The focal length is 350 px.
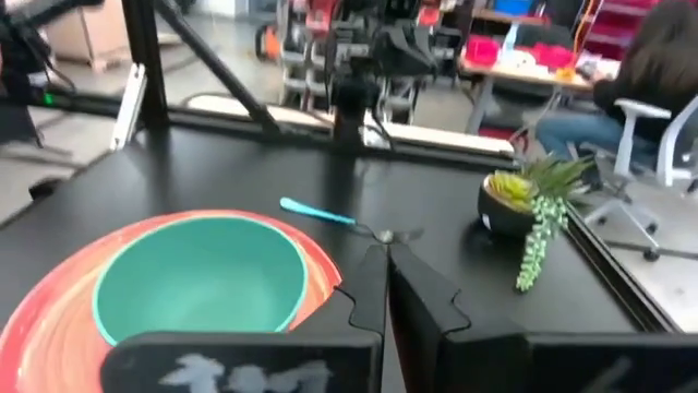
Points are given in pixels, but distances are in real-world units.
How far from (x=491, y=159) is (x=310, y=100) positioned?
1639mm

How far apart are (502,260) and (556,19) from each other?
13.441 ft

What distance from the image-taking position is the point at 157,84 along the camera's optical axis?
61.1 cm

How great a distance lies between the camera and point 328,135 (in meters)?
0.66

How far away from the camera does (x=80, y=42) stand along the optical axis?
117.78 inches

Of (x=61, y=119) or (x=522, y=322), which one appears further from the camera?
(x=61, y=119)

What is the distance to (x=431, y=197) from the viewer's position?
0.55m

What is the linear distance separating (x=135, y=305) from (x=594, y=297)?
478 millimetres

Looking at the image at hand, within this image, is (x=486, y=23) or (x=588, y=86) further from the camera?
(x=486, y=23)

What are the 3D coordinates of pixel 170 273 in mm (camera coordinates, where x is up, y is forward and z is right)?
(-64, 297, -152)

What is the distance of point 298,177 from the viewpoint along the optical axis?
1.807 feet

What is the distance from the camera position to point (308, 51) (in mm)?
2007

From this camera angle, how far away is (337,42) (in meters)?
0.45

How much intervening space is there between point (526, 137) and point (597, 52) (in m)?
2.08

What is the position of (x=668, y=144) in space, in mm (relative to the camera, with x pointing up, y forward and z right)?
(251, 1643, 1493)

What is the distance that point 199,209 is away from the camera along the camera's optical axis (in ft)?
1.48

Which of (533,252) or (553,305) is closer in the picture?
(553,305)

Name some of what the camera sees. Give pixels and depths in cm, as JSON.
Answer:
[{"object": "fork", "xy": [326, 213], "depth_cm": 47.4}, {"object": "bowl", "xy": [202, 285], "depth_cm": 31.3}]
